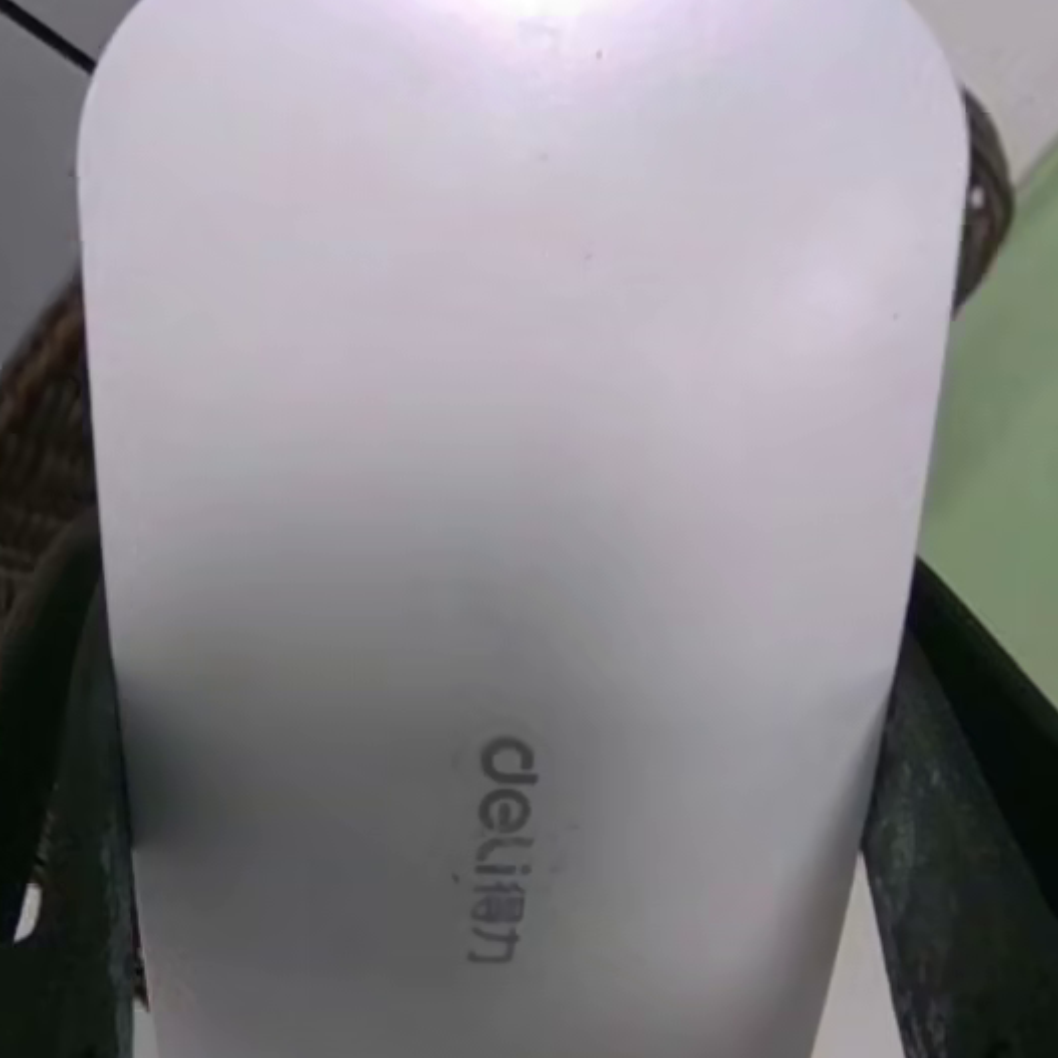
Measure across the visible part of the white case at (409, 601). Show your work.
Actual size ≈ 6.5 cm
Endpoints: (105, 601), (906, 601)
Size in pixels = 906 − 105 = 801 px
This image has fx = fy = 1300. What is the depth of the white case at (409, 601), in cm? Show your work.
Depth = focal length × actual size / size in pixels = 1300 × 6.5 / 801 = 10.5 cm
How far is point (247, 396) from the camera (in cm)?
10.0
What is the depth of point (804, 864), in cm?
11.5
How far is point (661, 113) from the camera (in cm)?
9.1
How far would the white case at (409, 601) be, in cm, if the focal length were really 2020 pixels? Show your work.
Depth = focal length × actual size / size in pixels = 2020 × 6.5 / 801 = 16.4 cm
